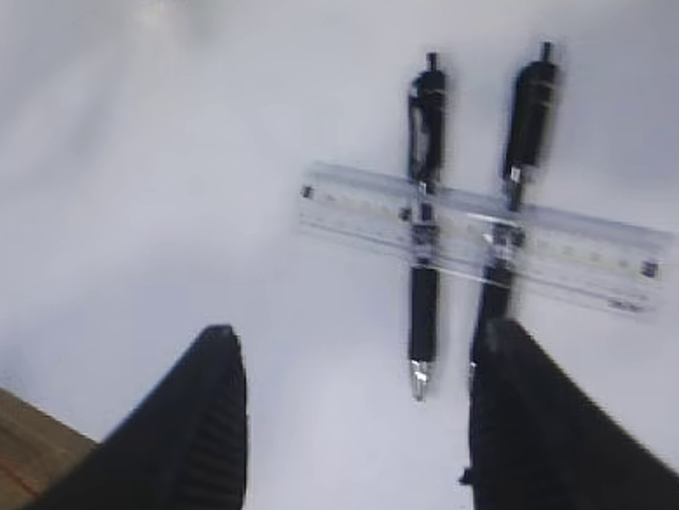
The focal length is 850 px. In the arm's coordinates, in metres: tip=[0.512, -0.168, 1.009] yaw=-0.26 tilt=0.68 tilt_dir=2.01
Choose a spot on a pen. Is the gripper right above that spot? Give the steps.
Pen: at (428, 91)
Going straight down, the gripper lands at: (616, 273)
Error right in the picture: about -0.075 m
Error up in the picture: about 0.075 m
Picture right, in the arm's axes = (cos(yaw), sin(yaw)) = (cos(-0.26), sin(-0.26)) = (0.966, -0.257)
Picture up, in the arm's axes = (-sin(yaw), cos(yaw)) = (0.257, 0.966)
Move = error right * picture right + error up * picture up = -0.075 * (0.966, -0.257) + 0.075 * (0.257, 0.966) = (-0.053, 0.092) m
Target = tip + move = (0.512, -0.168) + (-0.053, 0.092) = (0.459, -0.076) m
Length of the move = sqrt((-0.053)^2 + 0.092^2) = 0.106 m
Lined up (within 0.02 m)? 0.106 >= 0.02, so no
